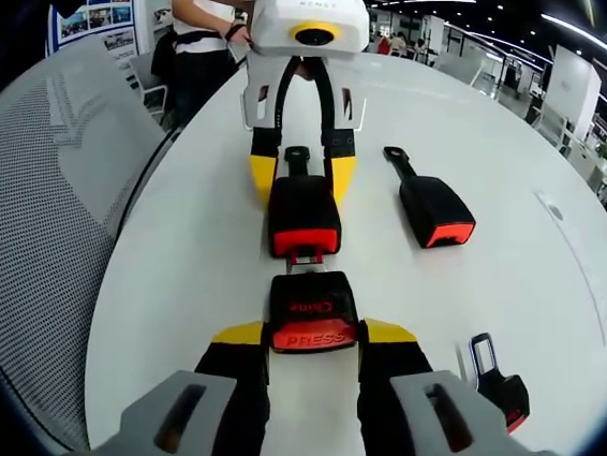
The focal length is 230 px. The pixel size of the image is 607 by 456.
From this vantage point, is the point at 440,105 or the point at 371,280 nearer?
the point at 371,280

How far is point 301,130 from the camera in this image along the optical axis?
1.005 feet

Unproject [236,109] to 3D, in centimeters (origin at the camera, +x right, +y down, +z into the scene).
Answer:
(-12.9, -22.7, 38.3)

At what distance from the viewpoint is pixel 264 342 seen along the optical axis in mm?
92

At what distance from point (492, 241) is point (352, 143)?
0.17 meters

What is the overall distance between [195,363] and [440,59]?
173.5 cm

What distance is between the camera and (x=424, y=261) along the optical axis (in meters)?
0.16

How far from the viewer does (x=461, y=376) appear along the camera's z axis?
10.0 cm

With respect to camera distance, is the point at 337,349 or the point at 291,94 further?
the point at 291,94

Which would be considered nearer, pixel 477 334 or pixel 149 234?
pixel 477 334

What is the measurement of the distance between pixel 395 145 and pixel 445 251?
174 mm

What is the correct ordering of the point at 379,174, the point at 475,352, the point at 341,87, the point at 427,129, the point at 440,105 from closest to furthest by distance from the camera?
the point at 475,352 → the point at 341,87 → the point at 379,174 → the point at 427,129 → the point at 440,105

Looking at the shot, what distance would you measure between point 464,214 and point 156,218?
286mm

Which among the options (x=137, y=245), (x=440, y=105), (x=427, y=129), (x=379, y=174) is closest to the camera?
(x=137, y=245)

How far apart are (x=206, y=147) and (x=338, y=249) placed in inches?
9.49

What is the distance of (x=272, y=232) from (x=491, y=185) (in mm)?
297

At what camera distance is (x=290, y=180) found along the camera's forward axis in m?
0.19

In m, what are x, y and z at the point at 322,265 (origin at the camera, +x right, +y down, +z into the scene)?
(0.013, 0.026, 0.159)

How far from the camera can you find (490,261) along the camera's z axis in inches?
6.16

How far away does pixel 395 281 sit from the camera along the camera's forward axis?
152mm

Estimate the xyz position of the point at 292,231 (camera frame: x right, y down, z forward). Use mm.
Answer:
(-7, 2, 149)

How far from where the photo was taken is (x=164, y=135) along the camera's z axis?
0.29 meters

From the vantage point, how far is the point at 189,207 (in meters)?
0.21
